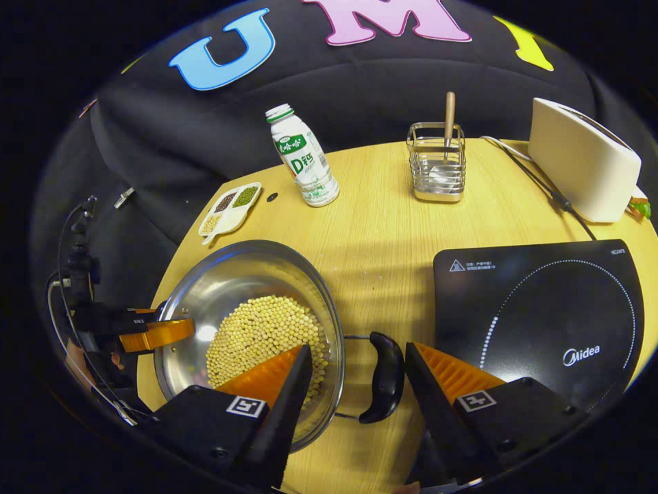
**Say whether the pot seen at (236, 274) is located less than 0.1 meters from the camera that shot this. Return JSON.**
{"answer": false}

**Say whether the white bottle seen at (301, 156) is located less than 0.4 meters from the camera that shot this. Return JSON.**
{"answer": true}

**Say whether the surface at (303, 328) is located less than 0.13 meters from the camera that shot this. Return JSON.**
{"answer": false}

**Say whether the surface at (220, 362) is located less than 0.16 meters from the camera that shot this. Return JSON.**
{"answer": false}

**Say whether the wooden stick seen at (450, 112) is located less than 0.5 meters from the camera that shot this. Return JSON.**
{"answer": true}

